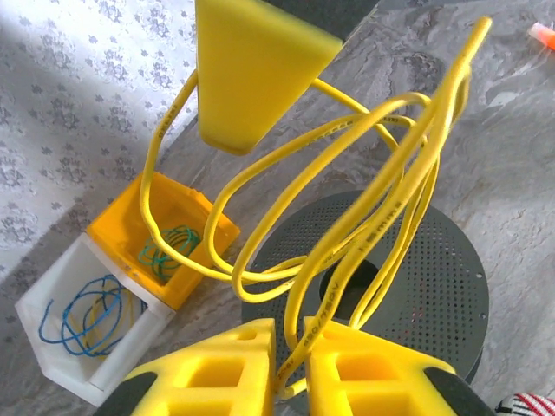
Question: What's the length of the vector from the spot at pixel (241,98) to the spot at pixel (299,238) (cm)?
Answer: Roughly 25.0 centimeters

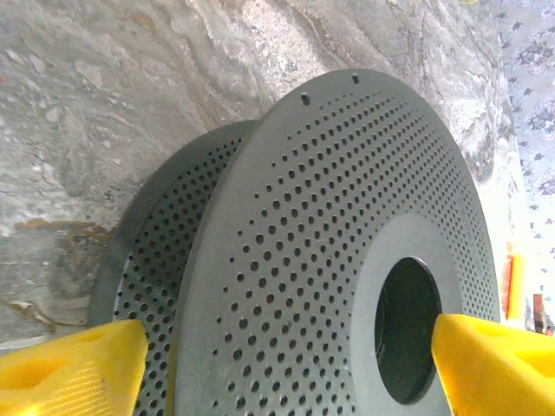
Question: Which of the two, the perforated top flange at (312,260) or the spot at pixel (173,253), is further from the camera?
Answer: The spot at pixel (173,253)

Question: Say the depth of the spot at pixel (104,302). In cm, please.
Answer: Roughly 11.6 centimeters

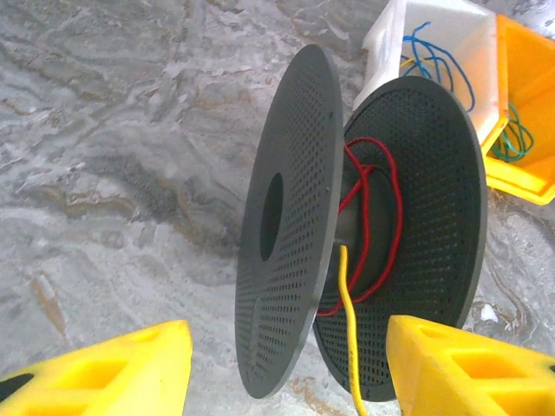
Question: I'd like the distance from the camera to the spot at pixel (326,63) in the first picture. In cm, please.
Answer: Roughly 7.7 centimeters

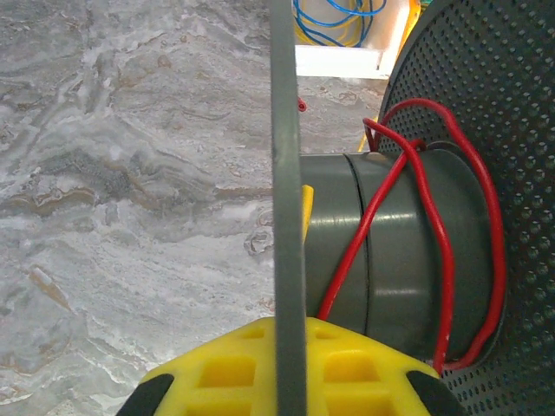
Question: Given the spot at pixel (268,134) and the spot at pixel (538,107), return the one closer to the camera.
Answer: The spot at pixel (538,107)

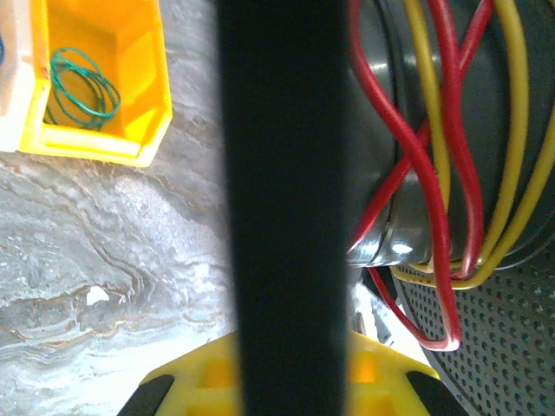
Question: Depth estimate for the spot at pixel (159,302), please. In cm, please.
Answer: Roughly 38.6 centimeters

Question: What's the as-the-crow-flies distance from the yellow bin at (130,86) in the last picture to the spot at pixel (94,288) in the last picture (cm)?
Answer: Roughly 22.3 centimeters

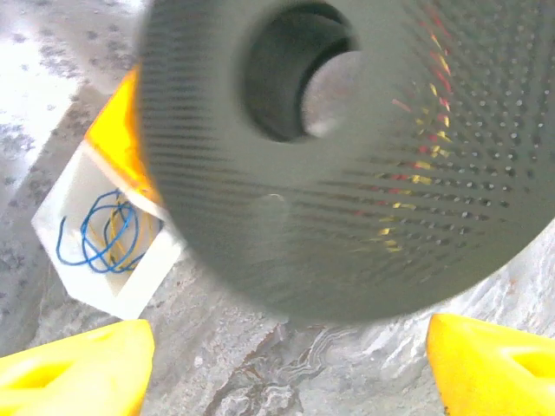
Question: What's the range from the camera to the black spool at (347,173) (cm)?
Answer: Roughly 11.7 centimeters

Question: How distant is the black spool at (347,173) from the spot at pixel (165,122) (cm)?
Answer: Roughly 9.4 centimeters

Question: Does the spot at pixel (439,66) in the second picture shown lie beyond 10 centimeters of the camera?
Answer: Yes

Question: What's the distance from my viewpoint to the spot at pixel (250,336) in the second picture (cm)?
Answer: Roughly 7.8 centimeters

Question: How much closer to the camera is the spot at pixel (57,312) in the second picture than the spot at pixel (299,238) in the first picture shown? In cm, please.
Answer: 21.8 centimeters

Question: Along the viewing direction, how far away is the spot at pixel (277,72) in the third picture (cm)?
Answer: Roughly 36.6 centimeters

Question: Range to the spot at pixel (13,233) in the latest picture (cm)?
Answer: Roughly 49.2 centimeters

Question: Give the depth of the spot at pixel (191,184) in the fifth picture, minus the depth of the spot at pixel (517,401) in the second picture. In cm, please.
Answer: 39.5 centimeters

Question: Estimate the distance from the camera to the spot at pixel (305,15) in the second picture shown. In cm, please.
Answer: Roughly 21.0 centimeters

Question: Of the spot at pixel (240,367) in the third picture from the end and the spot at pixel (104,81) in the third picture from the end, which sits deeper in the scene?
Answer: The spot at pixel (104,81) in the third picture from the end

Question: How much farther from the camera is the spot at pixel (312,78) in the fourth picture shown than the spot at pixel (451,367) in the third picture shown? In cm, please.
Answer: 31.4 centimeters

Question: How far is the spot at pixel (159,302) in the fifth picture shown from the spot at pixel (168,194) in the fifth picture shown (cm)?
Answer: Roughly 13.0 centimeters

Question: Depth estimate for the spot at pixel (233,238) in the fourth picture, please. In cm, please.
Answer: Roughly 33.8 centimeters

